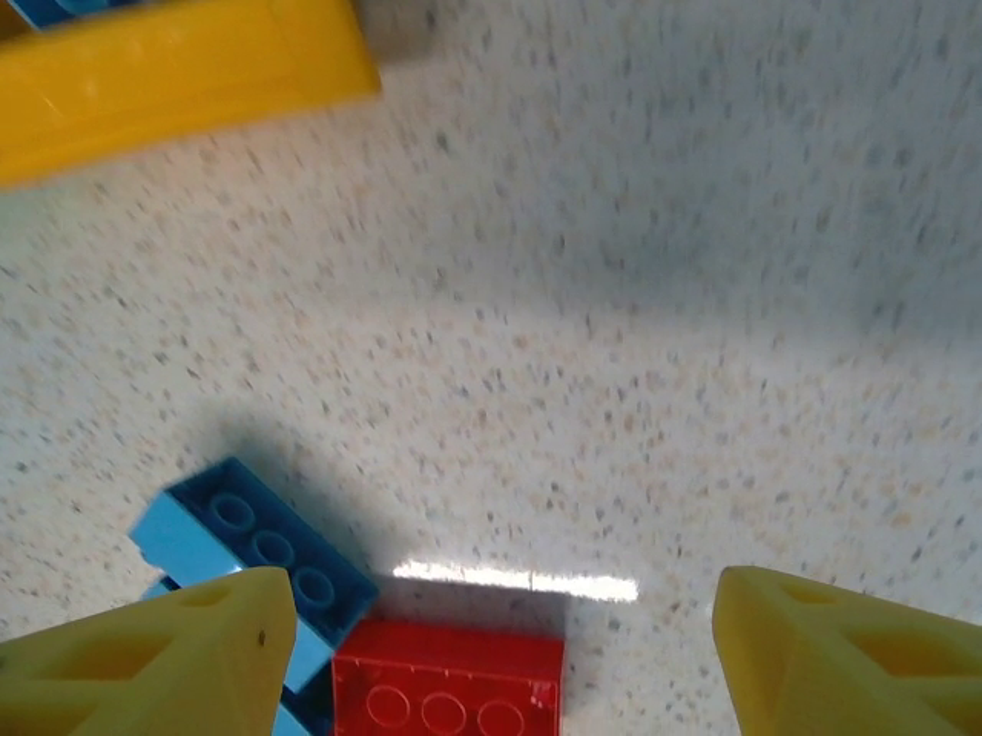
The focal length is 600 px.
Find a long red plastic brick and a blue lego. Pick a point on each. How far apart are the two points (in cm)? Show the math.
Long red plastic brick: pixel (407, 678), depth ~ 16.7 cm
Blue lego: pixel (217, 525), depth ~ 16.7 cm
Difference across the image ~ 6.8 cm
Depth difference = 16.7 - 16.7 = 0.0 cm
Straight-line distance = sqrt(difference across the image**2 + depth difference**2) = sqrt(6.8**2 + 0.0**2) = 6.8 cm
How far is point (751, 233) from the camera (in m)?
0.151
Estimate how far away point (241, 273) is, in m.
0.178
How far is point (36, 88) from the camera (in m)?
0.135
